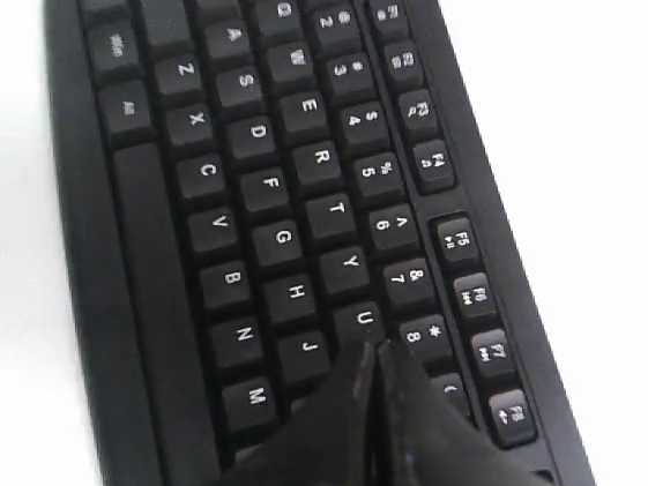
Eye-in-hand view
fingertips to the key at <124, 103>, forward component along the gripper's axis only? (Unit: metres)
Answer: 0.100 m
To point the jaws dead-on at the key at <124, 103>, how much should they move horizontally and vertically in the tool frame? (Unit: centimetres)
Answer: left 8.3 cm, up 5.4 cm
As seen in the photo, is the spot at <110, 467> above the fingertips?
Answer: no
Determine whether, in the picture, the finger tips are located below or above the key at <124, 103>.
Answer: below
